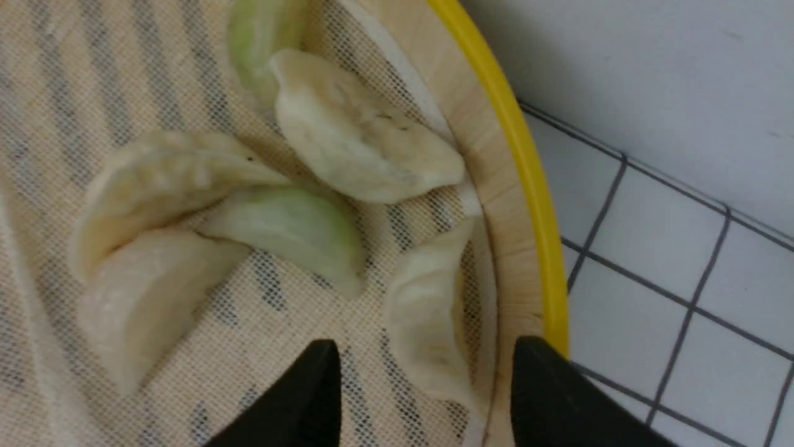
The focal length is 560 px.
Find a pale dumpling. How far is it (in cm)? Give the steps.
Pixel: (370, 153)
Edges: (280, 86), (426, 191)
Size in pixels = √((426 - 280)² + (191 - 86)²) = 180 px
Real size ≈ 4.9 cm
Distance = focal length · real size / size in pixels = 560 · 4.9 / 180 = 15.2 cm
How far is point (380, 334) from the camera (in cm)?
16.7
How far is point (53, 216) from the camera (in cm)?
15.5
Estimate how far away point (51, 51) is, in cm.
16.1
